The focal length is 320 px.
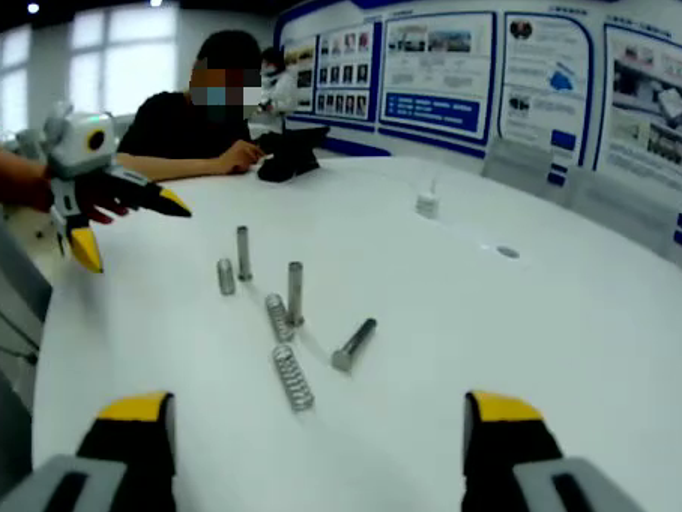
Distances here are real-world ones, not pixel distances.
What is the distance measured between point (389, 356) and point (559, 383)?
6.22 inches

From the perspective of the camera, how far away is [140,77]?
312.6cm

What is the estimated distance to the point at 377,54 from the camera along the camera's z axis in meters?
2.621

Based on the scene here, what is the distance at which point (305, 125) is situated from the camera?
3949mm

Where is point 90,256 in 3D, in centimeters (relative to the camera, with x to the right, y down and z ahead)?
(-20.3, 0.2, 19.8)

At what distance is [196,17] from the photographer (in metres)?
3.193

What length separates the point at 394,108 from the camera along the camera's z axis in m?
2.682

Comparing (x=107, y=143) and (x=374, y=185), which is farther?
(x=374, y=185)

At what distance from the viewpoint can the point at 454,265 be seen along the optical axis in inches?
15.47

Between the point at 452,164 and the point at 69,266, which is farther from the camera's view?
the point at 452,164

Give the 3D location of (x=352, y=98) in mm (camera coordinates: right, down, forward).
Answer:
(140, -1691, 3095)

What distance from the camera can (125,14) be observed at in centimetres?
253.4

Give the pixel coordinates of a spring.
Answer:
[293, 377]

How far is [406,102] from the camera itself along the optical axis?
254.4cm

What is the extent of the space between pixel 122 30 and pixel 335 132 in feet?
10.977

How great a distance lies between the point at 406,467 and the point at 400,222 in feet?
1.337

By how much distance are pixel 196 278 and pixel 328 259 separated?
15.7 cm

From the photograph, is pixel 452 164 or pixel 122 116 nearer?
pixel 452 164
